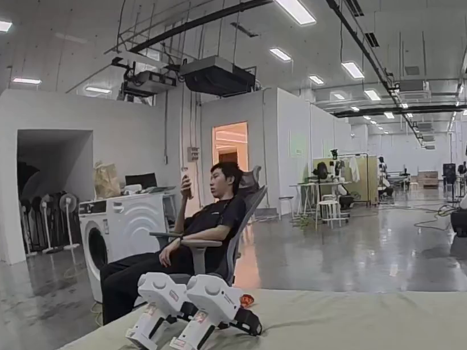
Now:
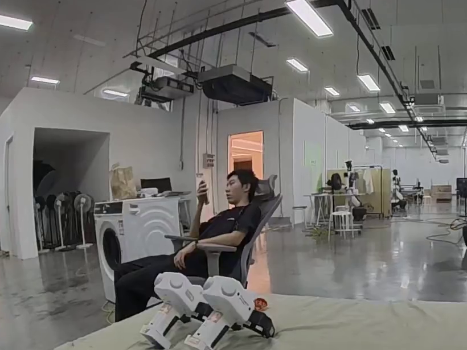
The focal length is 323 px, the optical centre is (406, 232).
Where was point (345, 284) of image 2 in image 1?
[335, 274]
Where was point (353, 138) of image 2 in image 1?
[338, 126]
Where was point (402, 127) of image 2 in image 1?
[388, 114]
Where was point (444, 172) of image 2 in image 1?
[430, 158]
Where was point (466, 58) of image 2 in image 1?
[451, 44]
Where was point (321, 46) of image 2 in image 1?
[304, 34]
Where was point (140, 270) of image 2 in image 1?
[126, 270]
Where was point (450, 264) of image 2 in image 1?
[438, 251]
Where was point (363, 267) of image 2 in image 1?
[351, 256]
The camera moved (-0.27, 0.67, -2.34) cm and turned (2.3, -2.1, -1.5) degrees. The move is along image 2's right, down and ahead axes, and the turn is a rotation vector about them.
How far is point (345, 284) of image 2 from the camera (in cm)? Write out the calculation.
Same point in image 1: (335, 274)
Lens distortion: small
Corrected for the turn = (335, 274) rotated by (-2.3, 2.1, 1.5) degrees = (346, 285)
Parallax in x = 346 - 345 = 1 px, too small to triangulate
Estimated depth: about 293.7 cm
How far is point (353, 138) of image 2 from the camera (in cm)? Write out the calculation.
Same point in image 1: (338, 126)
Lens distortion: small
Corrected for the turn = (338, 126) rotated by (-2.3, 2.1, 1.5) degrees = (354, 139)
Parallax in x = 354 - 353 = 1 px, too small to triangulate
Estimated depth: about 729.7 cm
